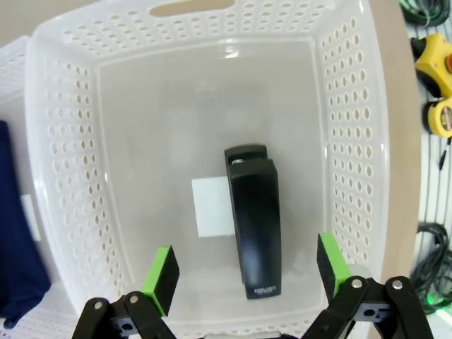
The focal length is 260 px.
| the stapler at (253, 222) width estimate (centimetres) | 2.9 |
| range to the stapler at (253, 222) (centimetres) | 15.4 |
